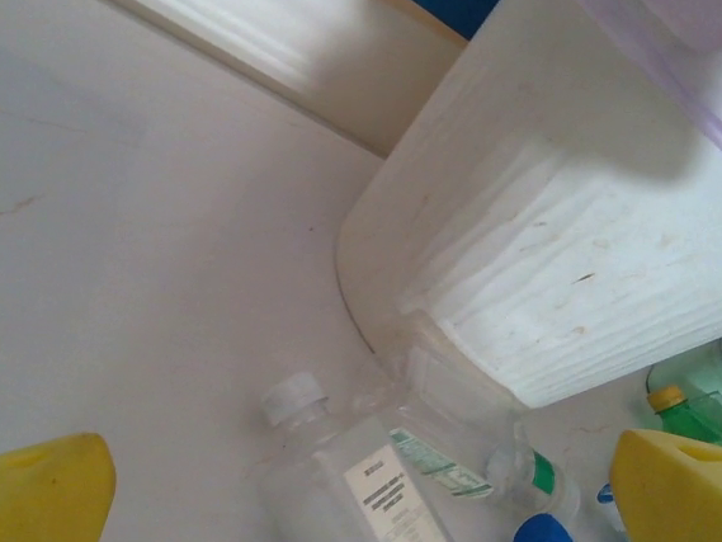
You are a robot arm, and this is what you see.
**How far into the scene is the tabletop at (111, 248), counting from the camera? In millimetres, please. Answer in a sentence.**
Its depth is about 282 mm.

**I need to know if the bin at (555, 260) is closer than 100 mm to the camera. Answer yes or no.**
No.

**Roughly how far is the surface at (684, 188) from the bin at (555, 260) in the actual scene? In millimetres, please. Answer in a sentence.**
They're about 64 mm apart.

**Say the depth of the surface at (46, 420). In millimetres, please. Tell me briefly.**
Roughly 216 mm.

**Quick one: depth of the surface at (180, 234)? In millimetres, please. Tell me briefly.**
Looks like 314 mm.

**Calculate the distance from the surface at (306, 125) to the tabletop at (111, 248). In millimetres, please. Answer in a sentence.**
My estimate is 242 mm.

